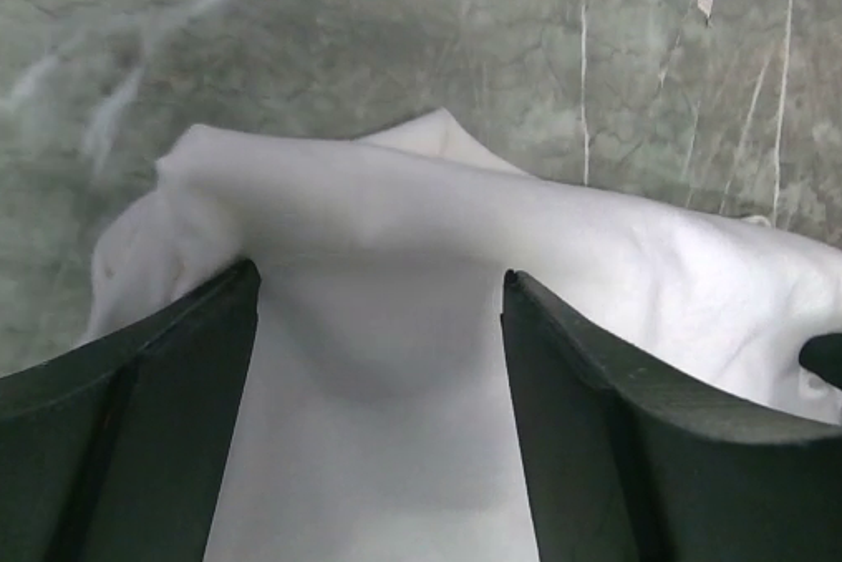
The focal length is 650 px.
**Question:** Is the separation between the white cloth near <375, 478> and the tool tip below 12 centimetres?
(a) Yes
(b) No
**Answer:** a

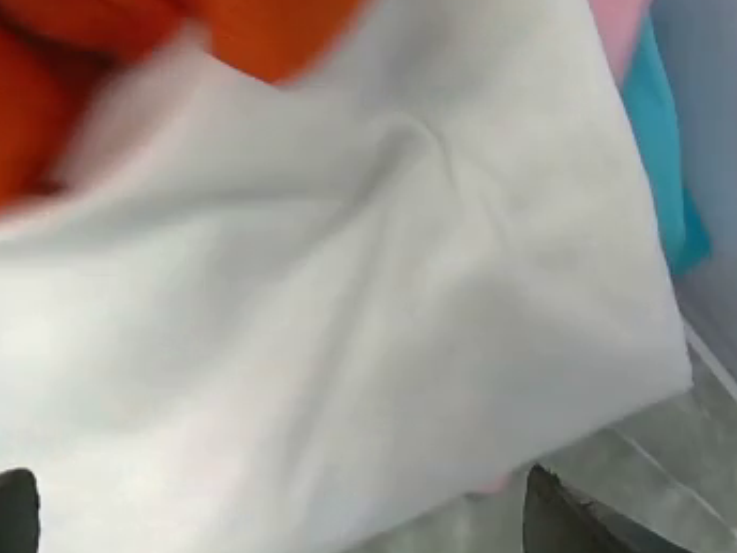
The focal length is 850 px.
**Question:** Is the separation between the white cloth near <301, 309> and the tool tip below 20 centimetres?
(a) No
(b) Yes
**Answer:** b

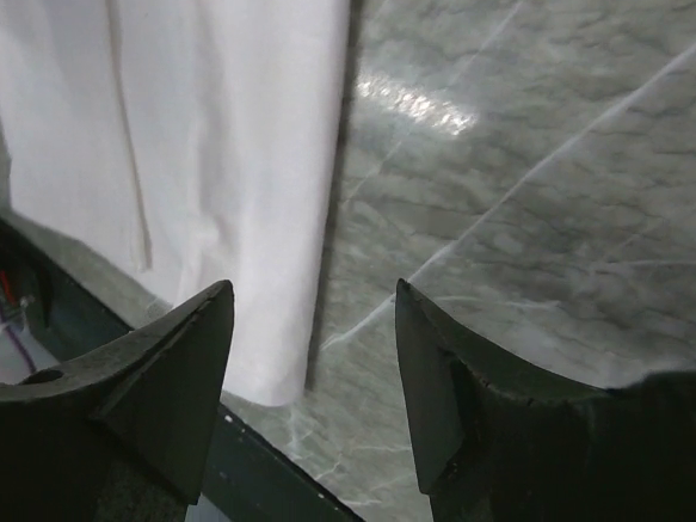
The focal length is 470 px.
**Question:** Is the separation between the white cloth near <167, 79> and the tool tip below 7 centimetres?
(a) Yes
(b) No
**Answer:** b

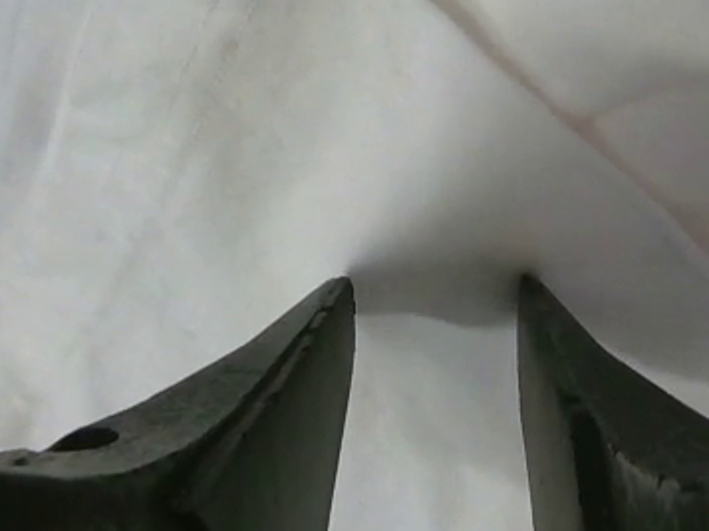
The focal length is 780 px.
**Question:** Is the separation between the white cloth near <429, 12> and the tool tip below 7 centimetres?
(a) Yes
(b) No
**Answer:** a

